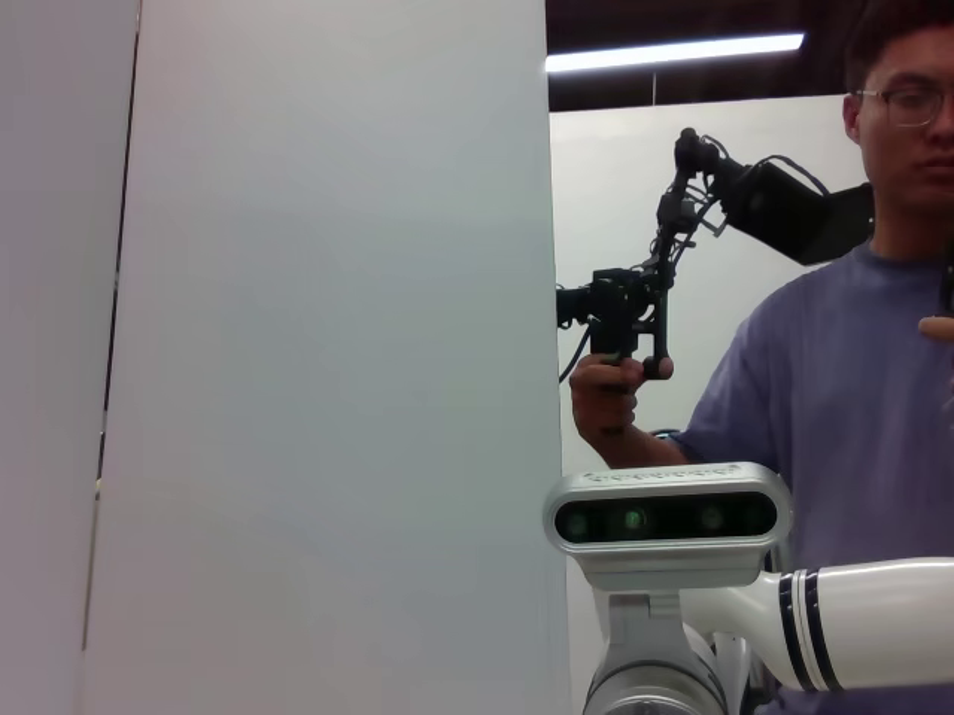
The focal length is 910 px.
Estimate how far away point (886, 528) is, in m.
0.936
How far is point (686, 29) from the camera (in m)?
4.650
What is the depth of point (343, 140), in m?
0.856
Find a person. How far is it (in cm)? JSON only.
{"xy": [835, 388], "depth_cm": 101.1}
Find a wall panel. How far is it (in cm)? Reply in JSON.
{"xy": [328, 358], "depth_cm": 81.0}
